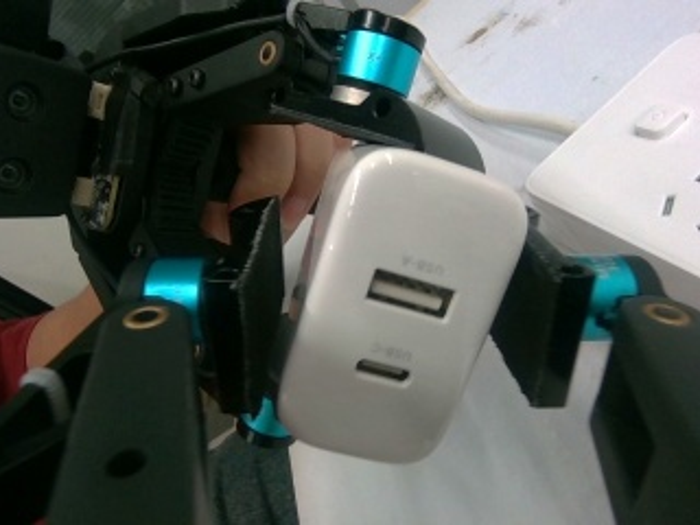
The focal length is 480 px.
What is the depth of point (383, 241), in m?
0.082
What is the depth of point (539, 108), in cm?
25.4
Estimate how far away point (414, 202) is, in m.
0.082
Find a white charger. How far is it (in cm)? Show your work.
Location: (416, 235)
Endpoints: (345, 451), (442, 161)
Span in the image = √((442 − 345)² + (451 − 161)²) = 306 px
Real span ≈ 5.7 cm
Distance = focal length × real span ÷ span in the image = 480 × 5.7 ÷ 306 = 8.9 cm
